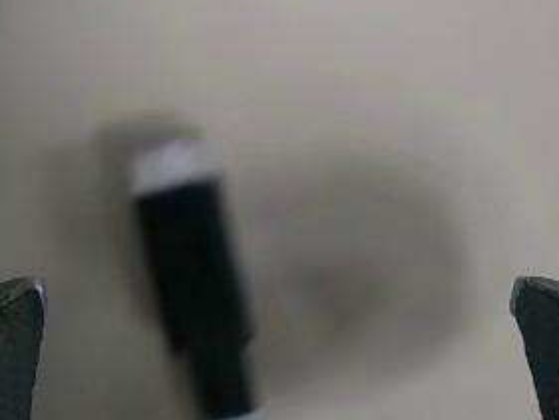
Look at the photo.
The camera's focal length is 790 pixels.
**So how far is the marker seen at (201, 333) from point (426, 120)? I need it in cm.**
4.7 cm.

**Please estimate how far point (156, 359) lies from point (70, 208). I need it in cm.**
2.7 cm.

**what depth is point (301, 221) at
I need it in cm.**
12.2 cm.

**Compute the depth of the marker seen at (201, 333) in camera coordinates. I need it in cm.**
11.6 cm.

